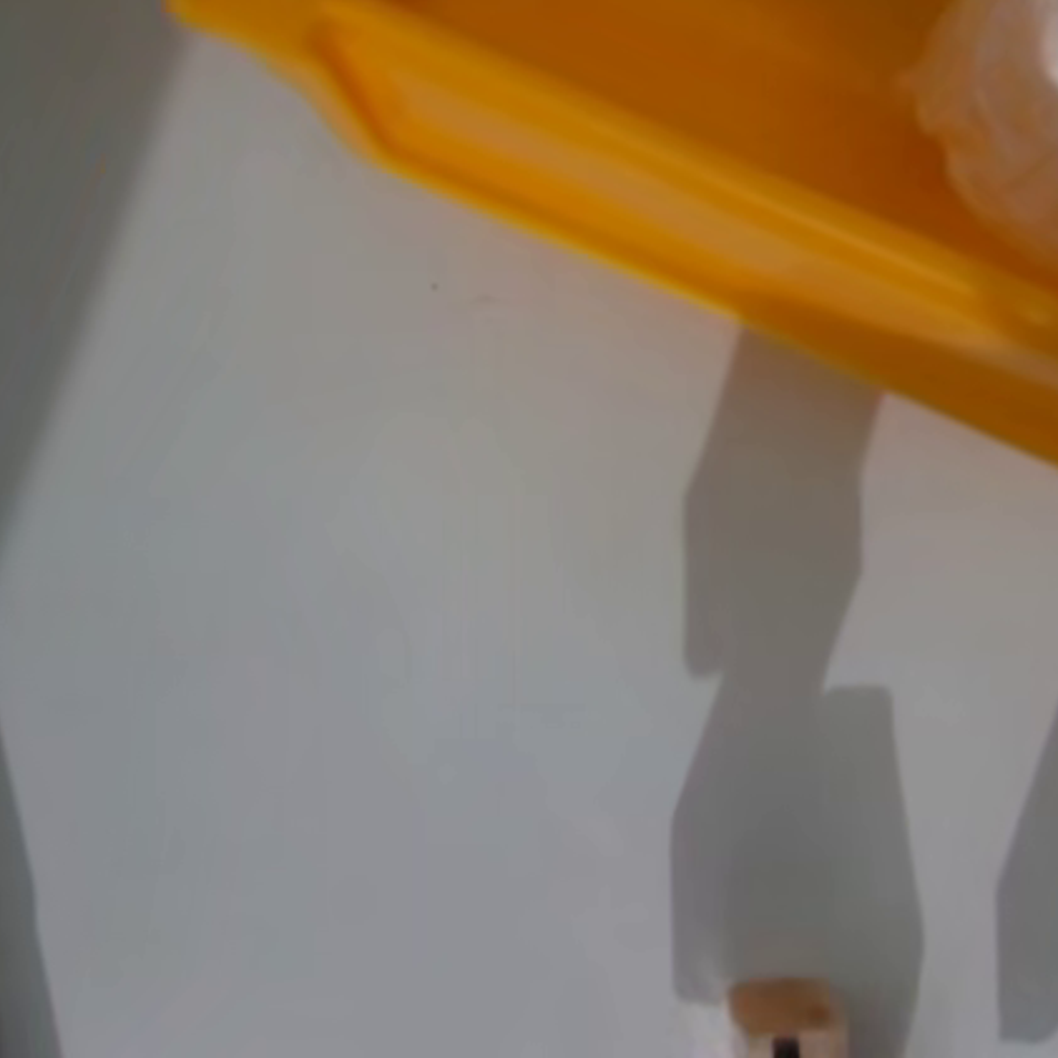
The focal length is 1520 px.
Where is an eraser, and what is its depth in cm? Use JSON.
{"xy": [782, 1016], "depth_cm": 18.5}
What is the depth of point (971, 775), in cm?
19.7
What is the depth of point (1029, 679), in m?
0.198
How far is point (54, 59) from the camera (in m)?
0.213
